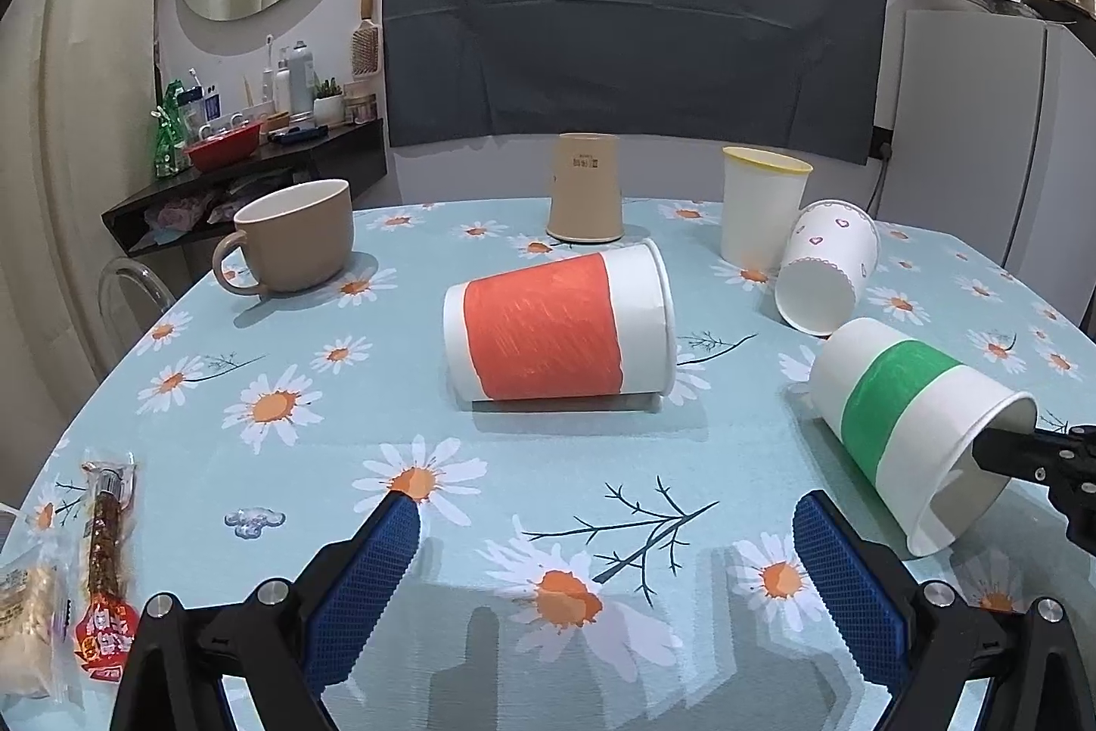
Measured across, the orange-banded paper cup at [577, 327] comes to 6 centimetres.
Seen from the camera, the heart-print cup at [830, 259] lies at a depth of 25 centimetres.
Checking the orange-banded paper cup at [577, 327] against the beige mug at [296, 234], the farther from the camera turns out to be the beige mug.
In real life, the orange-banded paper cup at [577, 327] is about 9 centimetres long.
